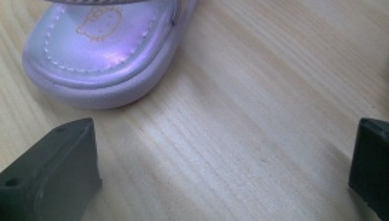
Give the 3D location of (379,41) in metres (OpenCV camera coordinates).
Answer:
(0.077, -0.029, 0.129)

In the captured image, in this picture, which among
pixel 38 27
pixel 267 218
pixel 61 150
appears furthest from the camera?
pixel 38 27

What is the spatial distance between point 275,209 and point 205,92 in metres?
0.048

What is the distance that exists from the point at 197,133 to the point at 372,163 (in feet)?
0.179

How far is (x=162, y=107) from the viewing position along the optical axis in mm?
115

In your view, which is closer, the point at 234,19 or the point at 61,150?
the point at 61,150

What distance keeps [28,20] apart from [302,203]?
5.27 inches

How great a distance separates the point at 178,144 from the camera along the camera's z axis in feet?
0.352

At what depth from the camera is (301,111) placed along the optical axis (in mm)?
113

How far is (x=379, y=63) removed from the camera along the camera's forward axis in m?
0.123

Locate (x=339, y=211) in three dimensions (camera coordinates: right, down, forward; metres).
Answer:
(0.045, 0.031, 0.095)

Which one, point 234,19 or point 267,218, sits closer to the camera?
point 267,218

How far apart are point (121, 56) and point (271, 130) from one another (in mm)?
59

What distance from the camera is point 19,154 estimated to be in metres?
0.105

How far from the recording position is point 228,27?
0.133 meters

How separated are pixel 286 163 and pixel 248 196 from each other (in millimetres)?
17

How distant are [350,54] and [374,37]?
0.015 m

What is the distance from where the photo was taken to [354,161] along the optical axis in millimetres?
84

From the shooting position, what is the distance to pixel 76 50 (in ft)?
0.368

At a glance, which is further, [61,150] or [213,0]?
[213,0]

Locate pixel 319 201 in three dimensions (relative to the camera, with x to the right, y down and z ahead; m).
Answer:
(0.039, 0.029, 0.096)

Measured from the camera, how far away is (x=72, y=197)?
73mm

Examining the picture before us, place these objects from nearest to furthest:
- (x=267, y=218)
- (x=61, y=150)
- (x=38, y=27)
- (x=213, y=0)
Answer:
1. (x=61, y=150)
2. (x=267, y=218)
3. (x=38, y=27)
4. (x=213, y=0)
